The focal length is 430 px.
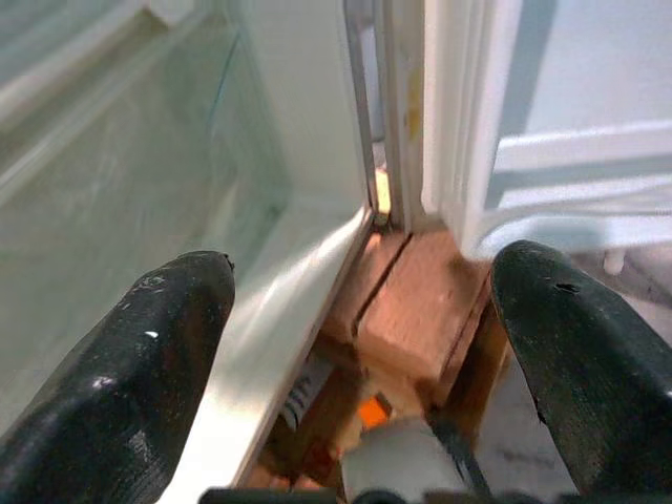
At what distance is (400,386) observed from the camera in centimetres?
50.1

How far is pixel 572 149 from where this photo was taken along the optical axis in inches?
10.39

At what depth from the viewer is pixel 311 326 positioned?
0.366 meters

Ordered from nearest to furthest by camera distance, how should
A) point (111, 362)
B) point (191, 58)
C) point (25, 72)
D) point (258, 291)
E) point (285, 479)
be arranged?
1. point (111, 362)
2. point (25, 72)
3. point (191, 58)
4. point (258, 291)
5. point (285, 479)

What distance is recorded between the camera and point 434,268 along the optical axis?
1.419 ft

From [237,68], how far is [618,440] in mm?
337

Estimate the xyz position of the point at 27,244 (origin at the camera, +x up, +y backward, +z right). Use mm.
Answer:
(4, -233, -169)

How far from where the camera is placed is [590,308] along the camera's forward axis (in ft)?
0.228

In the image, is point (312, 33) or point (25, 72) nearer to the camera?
point (25, 72)

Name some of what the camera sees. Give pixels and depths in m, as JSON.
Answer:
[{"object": "brown wooden block", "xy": [415, 315], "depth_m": 0.412}]

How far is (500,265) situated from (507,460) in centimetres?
50.4

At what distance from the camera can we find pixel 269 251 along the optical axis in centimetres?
40.5

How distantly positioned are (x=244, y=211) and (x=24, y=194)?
0.194 meters

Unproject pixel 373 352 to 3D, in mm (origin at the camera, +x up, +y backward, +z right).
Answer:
(-107, -453, 37)

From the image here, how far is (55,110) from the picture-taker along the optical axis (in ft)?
0.715

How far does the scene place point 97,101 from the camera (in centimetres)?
23.8

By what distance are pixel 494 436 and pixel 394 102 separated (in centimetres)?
41.9

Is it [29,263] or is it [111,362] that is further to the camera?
[29,263]
